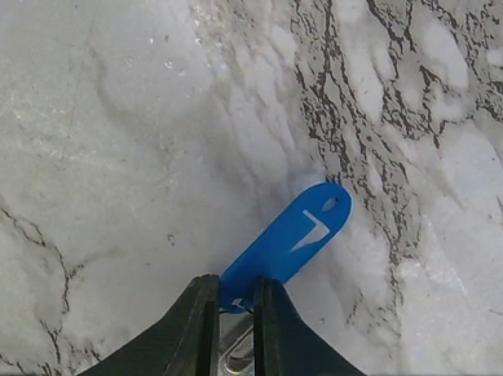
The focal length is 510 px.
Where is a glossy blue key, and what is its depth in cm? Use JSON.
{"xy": [290, 237], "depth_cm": 14.6}
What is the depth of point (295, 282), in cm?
15.6
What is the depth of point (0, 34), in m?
0.135
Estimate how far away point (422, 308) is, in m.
0.160
